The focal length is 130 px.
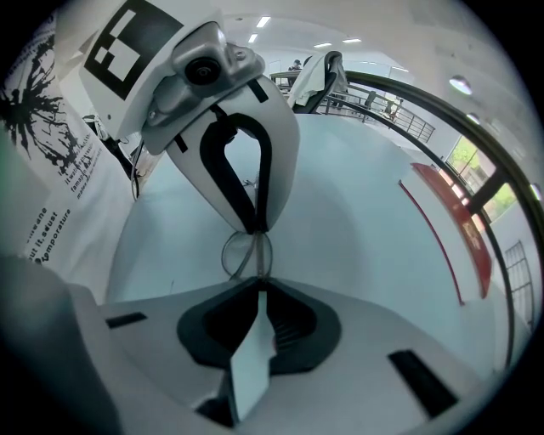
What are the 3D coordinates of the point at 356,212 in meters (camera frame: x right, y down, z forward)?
(0.131, -0.005, 0.163)

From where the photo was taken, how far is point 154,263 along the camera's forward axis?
128 millimetres

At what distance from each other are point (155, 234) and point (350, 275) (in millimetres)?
258

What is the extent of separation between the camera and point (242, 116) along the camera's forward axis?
88mm

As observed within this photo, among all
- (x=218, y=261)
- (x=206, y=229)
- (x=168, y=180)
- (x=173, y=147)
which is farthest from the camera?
(x=168, y=180)

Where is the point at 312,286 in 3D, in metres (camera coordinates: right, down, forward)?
(0.046, 0.070, 0.115)

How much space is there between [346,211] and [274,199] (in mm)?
120

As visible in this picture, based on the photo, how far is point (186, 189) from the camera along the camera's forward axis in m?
0.203

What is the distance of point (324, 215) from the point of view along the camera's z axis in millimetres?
163

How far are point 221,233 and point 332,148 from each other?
12.33 inches

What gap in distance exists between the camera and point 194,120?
0.286 ft

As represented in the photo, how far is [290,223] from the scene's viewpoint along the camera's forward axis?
0.158m

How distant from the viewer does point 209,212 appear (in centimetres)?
17.1

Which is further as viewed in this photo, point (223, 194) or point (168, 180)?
point (168, 180)

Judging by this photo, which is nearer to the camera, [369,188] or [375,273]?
[375,273]

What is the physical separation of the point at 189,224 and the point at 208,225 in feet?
0.096

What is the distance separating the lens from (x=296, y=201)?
178 millimetres

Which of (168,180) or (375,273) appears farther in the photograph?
(168,180)

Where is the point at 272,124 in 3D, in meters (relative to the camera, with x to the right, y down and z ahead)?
(0.005, -0.075, 0.092)

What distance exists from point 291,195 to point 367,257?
12.9 centimetres

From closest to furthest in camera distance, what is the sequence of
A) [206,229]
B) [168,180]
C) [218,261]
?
[218,261]
[206,229]
[168,180]

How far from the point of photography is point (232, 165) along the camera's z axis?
0.776 ft

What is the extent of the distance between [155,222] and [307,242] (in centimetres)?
22.4
